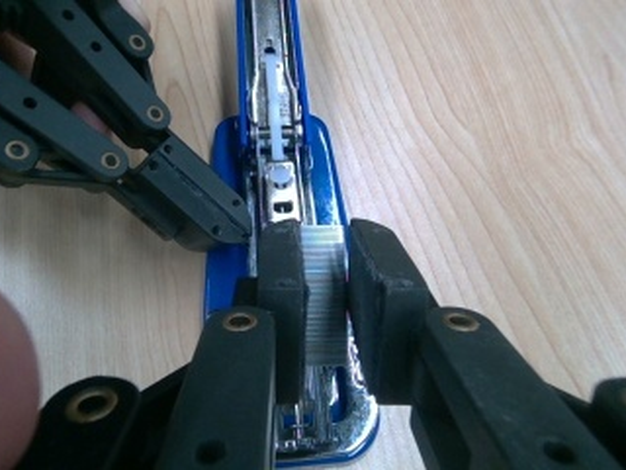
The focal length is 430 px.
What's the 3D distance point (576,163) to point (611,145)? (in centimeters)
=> 2
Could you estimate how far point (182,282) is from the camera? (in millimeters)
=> 158
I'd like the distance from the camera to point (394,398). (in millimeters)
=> 79
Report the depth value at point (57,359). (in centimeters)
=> 14
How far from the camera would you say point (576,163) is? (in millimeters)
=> 202
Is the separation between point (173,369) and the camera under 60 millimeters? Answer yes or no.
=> No.
